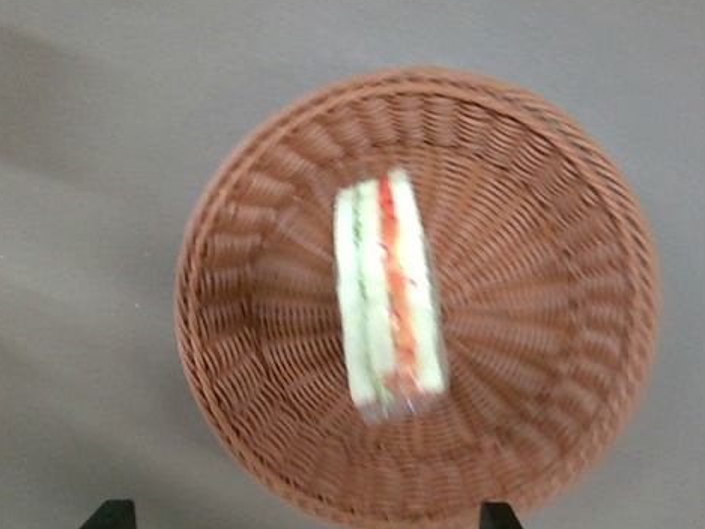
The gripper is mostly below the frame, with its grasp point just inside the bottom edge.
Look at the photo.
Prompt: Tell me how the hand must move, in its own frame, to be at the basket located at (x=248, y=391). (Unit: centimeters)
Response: 5.9 left, then 3.3 down, then 23.1 forward

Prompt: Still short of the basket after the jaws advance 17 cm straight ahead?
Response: Yes.

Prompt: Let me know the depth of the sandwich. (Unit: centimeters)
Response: 30.8

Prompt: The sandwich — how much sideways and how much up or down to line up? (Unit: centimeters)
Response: 2.9 right, then 4.4 up

